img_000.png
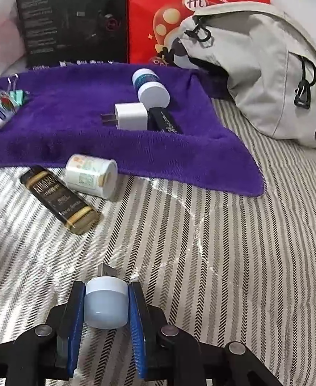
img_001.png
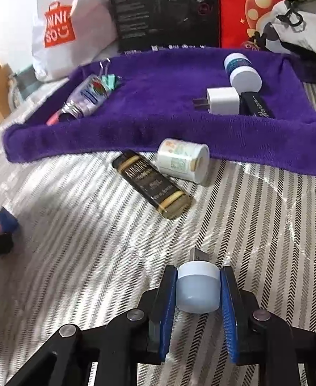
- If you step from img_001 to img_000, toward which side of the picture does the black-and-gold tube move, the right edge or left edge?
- left edge
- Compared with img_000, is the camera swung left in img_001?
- yes
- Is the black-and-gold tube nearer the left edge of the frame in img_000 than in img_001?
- yes
